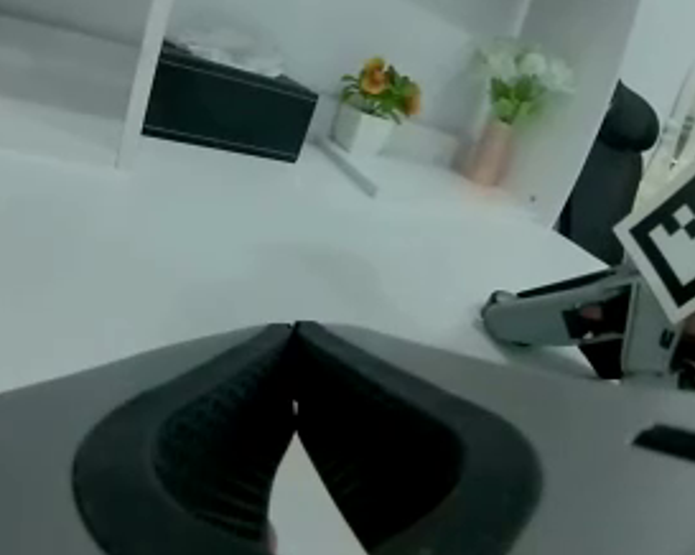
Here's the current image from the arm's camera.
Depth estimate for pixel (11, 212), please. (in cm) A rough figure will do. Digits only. 19
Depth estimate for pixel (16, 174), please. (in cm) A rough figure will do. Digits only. 21
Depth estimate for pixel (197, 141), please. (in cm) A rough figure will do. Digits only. 40
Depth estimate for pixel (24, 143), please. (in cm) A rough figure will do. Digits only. 24
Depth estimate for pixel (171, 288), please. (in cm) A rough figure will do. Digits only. 21
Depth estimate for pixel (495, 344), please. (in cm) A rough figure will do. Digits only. 30
